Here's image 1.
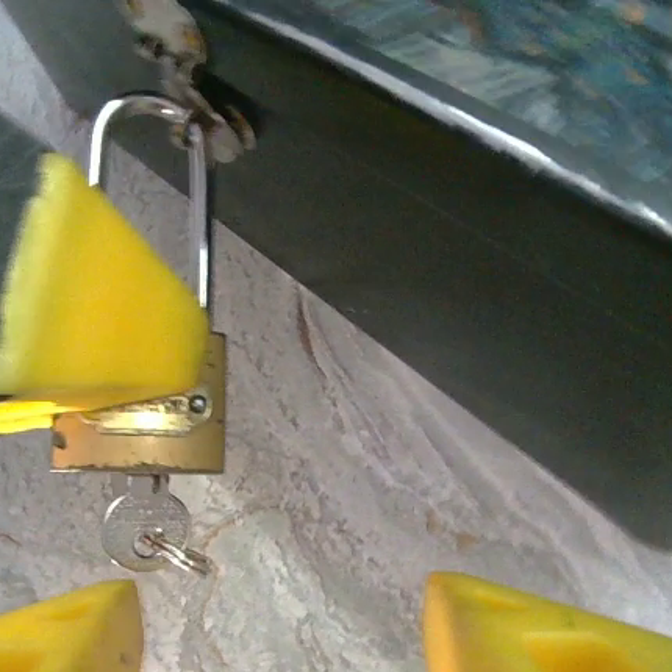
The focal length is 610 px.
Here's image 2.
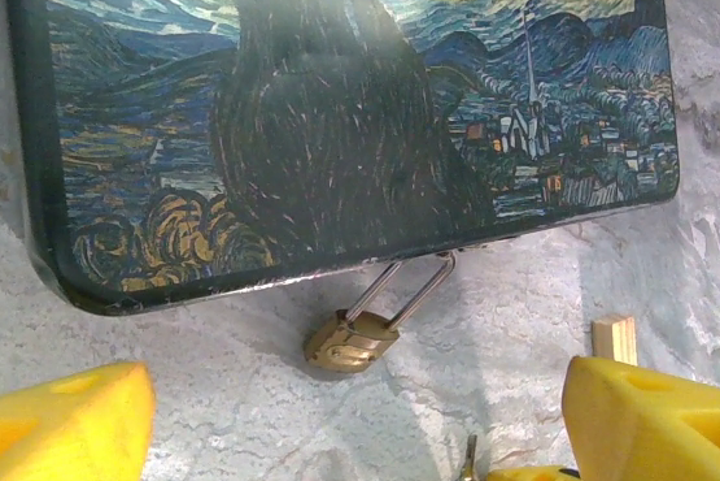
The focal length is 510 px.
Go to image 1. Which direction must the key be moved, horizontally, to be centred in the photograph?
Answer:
right
